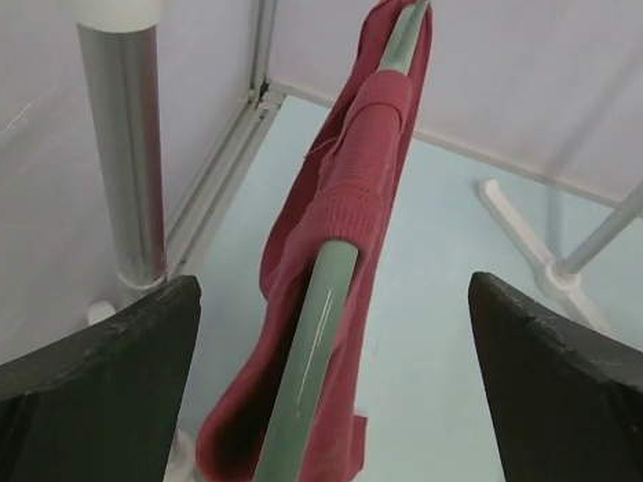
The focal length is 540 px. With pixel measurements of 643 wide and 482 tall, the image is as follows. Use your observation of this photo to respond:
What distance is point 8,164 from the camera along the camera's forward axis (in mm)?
382

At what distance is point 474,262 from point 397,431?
0.279m

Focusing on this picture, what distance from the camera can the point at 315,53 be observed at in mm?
856

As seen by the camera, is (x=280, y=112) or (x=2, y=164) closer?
(x=2, y=164)

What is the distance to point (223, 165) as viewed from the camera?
2.647 feet

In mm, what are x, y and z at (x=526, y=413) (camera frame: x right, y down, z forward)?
(40, 34, 105)

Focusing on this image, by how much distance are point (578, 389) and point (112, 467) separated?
0.259 ft

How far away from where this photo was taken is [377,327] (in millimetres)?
683

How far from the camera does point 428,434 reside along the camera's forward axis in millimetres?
615

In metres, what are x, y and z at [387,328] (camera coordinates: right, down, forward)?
(0.084, 0.110, 0.684)

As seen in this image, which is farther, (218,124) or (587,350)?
(218,124)

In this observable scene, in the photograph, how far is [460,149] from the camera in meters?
0.904

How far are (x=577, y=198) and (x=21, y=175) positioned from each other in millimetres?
817

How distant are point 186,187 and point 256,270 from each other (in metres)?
0.173

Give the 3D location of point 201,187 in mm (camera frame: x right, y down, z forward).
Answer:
(-172, -77, 779)

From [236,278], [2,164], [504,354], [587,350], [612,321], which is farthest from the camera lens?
[612,321]

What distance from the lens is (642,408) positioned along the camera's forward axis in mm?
64

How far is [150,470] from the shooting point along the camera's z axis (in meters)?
0.113

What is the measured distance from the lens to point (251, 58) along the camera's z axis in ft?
2.850

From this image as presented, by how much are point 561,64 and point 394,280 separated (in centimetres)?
39.6

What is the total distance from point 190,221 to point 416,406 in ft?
1.252

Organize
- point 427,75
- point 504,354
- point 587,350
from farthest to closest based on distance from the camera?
point 427,75
point 504,354
point 587,350

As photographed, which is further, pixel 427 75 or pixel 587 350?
pixel 427 75
